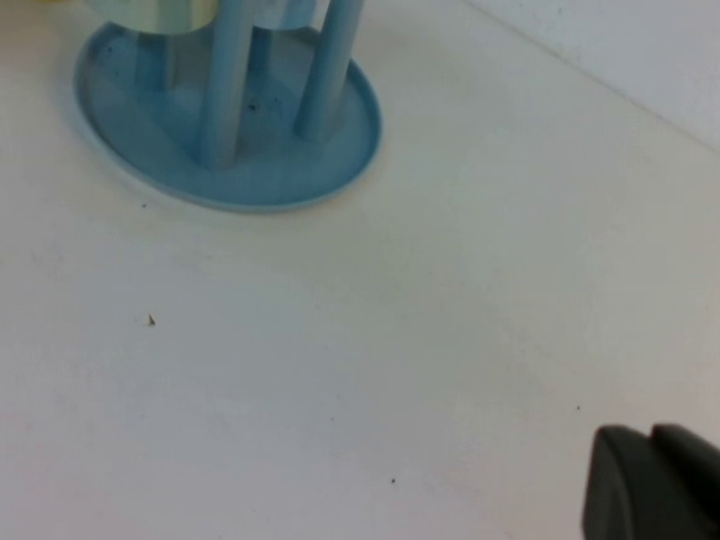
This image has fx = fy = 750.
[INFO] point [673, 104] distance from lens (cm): 59.1
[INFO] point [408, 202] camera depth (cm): 46.5
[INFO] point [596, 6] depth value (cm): 58.4
